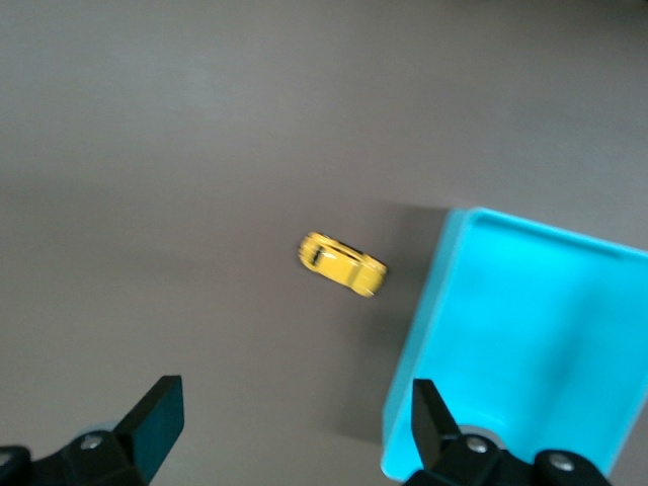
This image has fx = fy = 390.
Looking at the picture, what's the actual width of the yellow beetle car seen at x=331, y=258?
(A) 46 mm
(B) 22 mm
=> A
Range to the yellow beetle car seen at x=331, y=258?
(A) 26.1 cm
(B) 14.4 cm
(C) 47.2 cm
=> C
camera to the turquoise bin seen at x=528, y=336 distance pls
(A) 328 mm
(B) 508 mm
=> B
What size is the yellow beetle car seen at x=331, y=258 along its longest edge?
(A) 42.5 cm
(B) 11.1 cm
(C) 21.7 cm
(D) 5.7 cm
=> B
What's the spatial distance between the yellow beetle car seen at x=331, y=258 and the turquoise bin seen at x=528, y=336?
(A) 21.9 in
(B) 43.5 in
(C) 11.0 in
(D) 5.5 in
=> C
